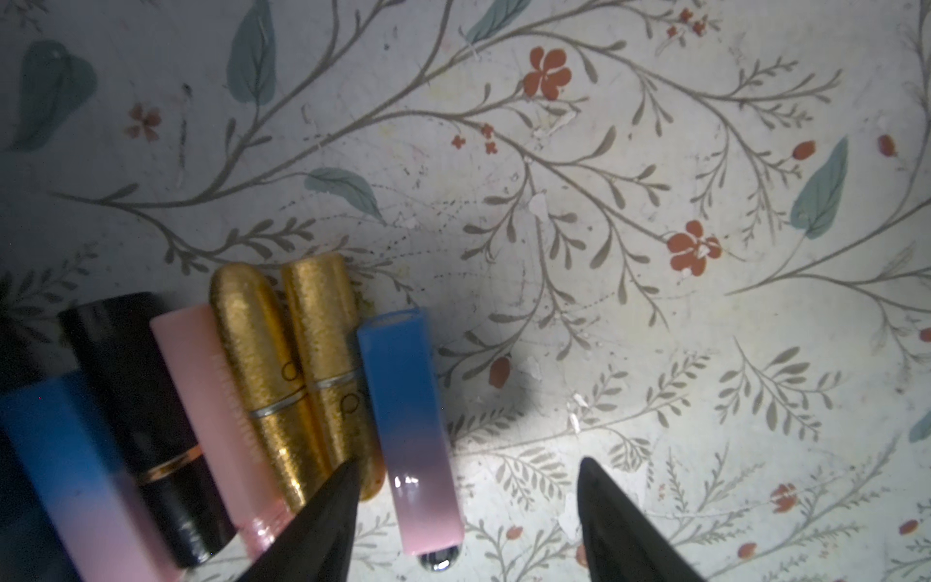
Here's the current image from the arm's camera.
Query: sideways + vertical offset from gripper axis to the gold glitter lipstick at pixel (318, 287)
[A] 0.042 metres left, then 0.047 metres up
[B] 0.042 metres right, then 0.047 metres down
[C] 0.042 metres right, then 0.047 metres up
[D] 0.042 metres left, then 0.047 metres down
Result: A
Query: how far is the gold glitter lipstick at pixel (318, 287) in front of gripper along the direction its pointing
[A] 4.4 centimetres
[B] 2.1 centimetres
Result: B
